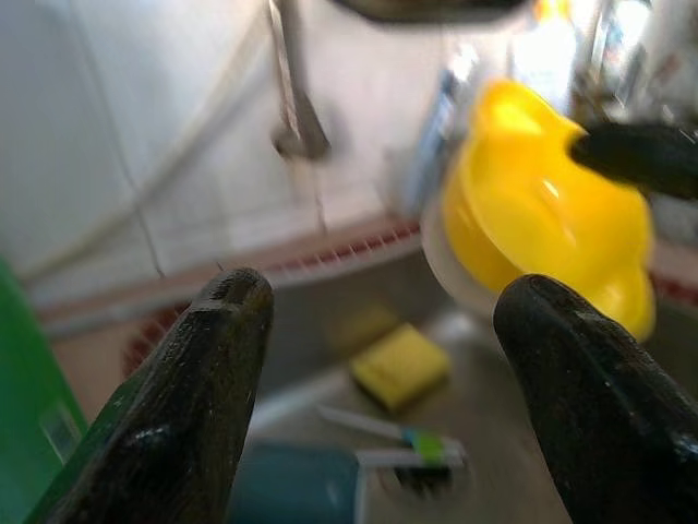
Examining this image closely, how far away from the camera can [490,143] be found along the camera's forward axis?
24.8 cm

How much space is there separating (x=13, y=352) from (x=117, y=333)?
0.601 ft

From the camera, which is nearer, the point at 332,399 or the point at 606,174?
the point at 606,174

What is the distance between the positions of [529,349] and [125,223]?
0.419 metres

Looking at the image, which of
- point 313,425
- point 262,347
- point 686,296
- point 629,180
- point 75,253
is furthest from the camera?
point 313,425

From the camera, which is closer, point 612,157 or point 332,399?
point 612,157

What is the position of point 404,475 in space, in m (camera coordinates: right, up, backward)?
(0.050, -0.200, -0.405)

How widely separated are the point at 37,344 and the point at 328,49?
0.389 meters

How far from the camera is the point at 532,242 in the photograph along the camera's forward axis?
9.63 inches

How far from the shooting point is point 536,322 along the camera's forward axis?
0.086m

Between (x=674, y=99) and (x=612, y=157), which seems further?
(x=674, y=99)

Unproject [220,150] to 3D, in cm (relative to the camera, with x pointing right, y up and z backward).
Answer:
(-13.0, 11.1, -44.2)

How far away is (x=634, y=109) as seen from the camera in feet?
2.215

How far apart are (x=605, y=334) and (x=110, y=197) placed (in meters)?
0.431

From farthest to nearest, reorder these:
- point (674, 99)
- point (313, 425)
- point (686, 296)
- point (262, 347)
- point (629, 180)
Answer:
point (674, 99), point (313, 425), point (686, 296), point (629, 180), point (262, 347)

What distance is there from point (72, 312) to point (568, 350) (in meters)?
0.421

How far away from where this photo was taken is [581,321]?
0.076 meters

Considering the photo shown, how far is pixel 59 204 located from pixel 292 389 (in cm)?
28.5

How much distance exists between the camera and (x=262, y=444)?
36.6cm

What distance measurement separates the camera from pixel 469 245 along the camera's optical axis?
222mm

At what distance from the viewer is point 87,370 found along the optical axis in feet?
1.050

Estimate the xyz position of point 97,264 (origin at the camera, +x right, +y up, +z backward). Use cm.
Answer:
(-24.2, -0.5, -41.9)

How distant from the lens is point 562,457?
7.6 centimetres
